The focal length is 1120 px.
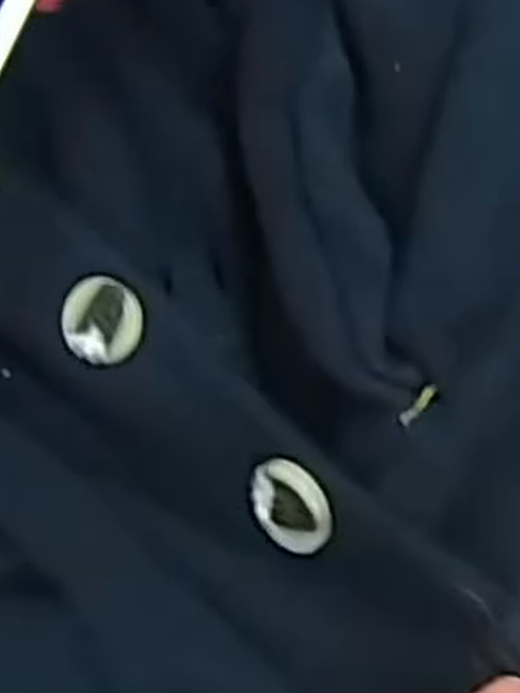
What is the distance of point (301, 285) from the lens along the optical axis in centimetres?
32.5

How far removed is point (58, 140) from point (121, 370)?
0.08m

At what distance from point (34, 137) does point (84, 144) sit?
1.7cm

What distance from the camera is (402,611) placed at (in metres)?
0.31

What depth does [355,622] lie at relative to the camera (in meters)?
0.31

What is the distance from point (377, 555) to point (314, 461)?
0.100 ft

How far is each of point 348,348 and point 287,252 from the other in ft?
0.12

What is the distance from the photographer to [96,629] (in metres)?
0.34

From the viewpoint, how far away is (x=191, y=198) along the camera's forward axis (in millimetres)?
389

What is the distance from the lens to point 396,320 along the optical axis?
0.31m

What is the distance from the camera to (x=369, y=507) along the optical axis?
32.2 cm

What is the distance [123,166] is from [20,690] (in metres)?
0.17

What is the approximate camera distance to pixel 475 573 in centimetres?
30.6

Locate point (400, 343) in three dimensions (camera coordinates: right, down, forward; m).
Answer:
(0.039, -0.002, 0.313)

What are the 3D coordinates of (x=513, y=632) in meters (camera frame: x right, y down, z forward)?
(0.065, 0.072, 0.305)

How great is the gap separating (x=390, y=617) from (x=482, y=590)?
0.03m

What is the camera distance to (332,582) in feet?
1.05

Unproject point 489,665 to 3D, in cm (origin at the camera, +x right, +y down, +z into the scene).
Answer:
(5.9, 8.0, 30.5)
